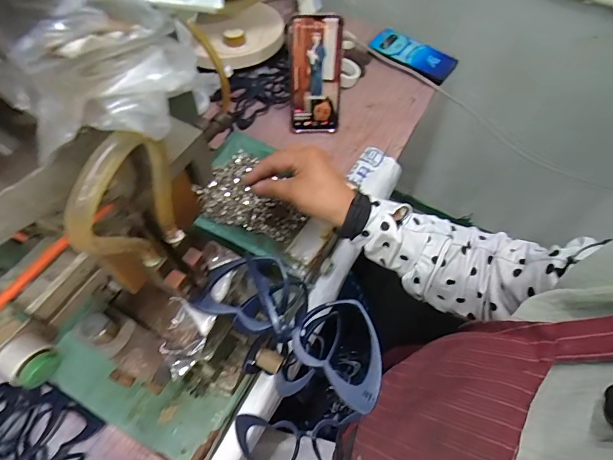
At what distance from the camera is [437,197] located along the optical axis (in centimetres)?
129.5

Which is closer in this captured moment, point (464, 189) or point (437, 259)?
point (437, 259)

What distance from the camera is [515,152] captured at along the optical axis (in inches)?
38.54

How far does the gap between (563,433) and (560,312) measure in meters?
0.09

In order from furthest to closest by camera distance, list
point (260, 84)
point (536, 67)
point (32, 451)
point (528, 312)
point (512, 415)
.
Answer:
1. point (536, 67)
2. point (260, 84)
3. point (32, 451)
4. point (528, 312)
5. point (512, 415)

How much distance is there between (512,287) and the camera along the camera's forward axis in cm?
35.1

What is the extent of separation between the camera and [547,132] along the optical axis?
92.7 centimetres

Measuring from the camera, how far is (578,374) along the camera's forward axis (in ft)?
0.73

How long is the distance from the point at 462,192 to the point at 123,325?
1143mm

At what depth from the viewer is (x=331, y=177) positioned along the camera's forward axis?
37.5 cm

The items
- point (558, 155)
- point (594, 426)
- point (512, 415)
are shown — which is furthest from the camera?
point (558, 155)

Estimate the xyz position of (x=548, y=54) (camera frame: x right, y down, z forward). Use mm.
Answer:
(524, -379, 827)

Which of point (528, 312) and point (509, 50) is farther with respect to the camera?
point (509, 50)

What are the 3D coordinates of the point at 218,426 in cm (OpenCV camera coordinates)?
(-8.5, 18.9, 36.8)

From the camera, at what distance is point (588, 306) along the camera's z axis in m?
0.25

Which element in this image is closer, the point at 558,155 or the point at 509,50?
the point at 509,50

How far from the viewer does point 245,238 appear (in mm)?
445

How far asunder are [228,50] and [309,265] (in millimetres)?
430

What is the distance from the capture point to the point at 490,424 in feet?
0.79

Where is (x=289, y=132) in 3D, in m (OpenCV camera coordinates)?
(-0.027, -0.158, 0.617)

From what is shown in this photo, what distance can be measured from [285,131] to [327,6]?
0.66m

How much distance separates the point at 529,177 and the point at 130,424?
1106mm
